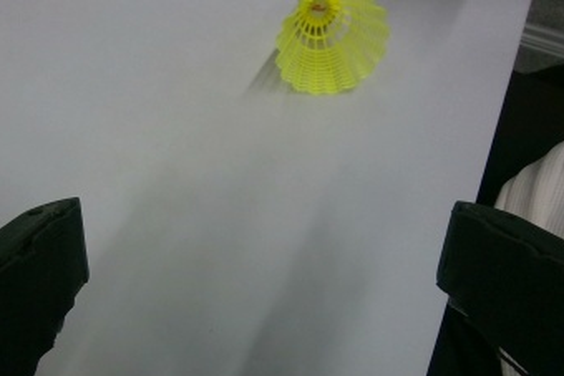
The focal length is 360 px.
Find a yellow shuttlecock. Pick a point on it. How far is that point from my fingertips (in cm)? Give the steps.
Where the fingertips would meet: pixel (259, 222), depth ≈ 11.4 cm
Yellow shuttlecock: pixel (335, 33), depth ≈ 24.0 cm
Ahead = object depth − fingertip depth = 24.0 − 11.4 = 12.6 cm
Right of the fingertips ≈ 6.2 cm
Down from the fingertips ≈ -11.8 cm
Total distance = √(ahead² + right² + down²) = √(12.6² + 6.2² + (-11.8)²) = 18.3 cm
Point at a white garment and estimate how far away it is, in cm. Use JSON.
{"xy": [539, 194], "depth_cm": 23.8}
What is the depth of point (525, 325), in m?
0.07
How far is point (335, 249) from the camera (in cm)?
19.6
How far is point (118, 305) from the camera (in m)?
0.19
